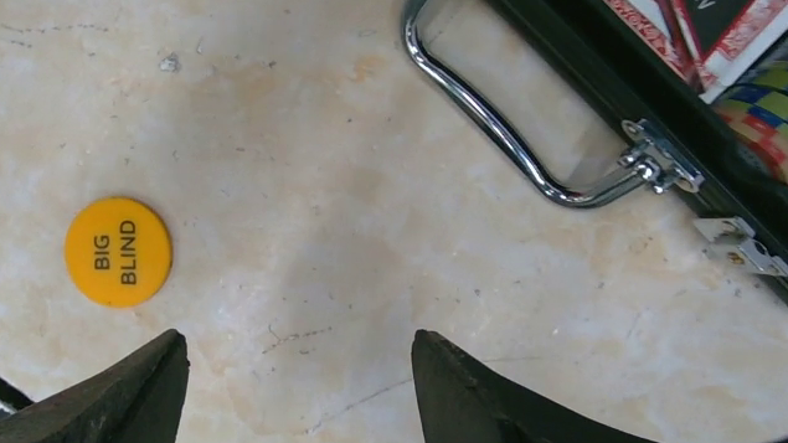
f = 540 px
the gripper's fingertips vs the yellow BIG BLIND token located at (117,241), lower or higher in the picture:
lower
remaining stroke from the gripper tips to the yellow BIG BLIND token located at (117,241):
80 mm
